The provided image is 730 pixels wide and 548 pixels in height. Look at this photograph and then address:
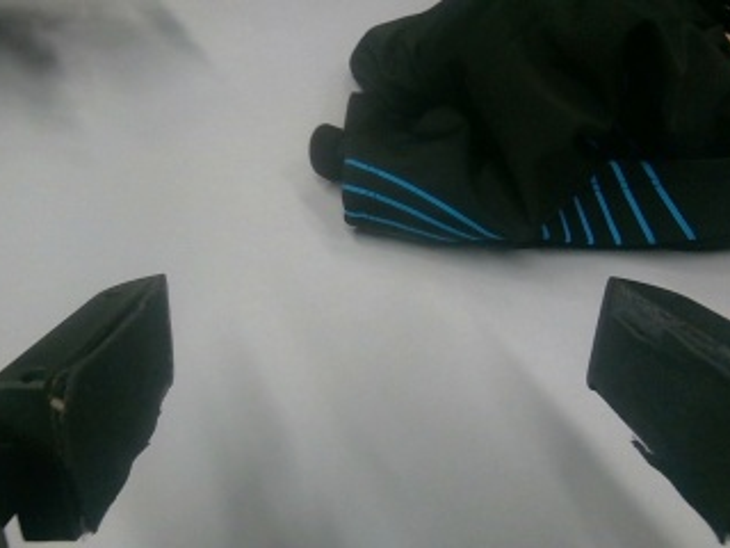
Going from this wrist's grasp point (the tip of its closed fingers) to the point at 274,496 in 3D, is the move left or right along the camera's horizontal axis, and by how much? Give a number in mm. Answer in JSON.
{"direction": "left", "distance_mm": 26}

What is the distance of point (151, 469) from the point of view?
0.138 meters

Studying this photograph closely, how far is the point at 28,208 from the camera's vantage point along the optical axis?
0.681 feet

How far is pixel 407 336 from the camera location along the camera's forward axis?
6.99 inches

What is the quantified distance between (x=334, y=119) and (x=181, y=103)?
88 mm

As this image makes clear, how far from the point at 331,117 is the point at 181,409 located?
0.598 feet

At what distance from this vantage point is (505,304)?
191mm

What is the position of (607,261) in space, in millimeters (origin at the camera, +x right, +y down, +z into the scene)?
(99, -5, 210)

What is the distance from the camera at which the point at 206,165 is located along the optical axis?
0.778 ft

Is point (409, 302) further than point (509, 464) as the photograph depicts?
Yes

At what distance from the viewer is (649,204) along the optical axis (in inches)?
8.13

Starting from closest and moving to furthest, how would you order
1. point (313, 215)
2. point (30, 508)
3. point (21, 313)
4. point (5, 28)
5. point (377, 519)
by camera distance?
point (30, 508), point (377, 519), point (21, 313), point (313, 215), point (5, 28)

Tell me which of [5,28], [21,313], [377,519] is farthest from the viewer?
[5,28]

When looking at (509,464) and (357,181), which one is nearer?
(509,464)

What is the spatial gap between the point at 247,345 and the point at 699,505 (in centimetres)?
13.0

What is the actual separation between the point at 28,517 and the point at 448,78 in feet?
0.634

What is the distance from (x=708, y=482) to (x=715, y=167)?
166mm

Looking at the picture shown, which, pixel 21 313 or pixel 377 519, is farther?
pixel 21 313

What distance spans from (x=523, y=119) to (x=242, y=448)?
14.6 cm

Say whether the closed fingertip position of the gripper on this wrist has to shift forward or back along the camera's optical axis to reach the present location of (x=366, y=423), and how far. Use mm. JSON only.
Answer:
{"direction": "forward", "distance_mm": 41}

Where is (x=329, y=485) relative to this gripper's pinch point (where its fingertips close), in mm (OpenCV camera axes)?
(-11, 53, 27)

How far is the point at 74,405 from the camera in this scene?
60 mm

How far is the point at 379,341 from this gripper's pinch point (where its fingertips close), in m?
0.065

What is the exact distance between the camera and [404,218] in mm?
195

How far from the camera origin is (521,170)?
18.2cm

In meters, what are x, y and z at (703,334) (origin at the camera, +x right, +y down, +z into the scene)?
(0.048, 0.009, 0.073)

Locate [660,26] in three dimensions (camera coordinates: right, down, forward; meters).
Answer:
(0.095, -0.080, 0.165)
